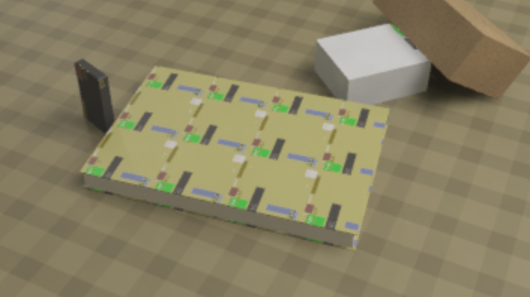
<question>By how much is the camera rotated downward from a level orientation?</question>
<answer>42 degrees</answer>
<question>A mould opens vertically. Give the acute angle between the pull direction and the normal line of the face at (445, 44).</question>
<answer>57 degrees</answer>
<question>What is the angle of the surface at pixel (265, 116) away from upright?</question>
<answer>90 degrees</answer>
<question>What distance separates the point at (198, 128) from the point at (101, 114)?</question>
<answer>9 cm</answer>
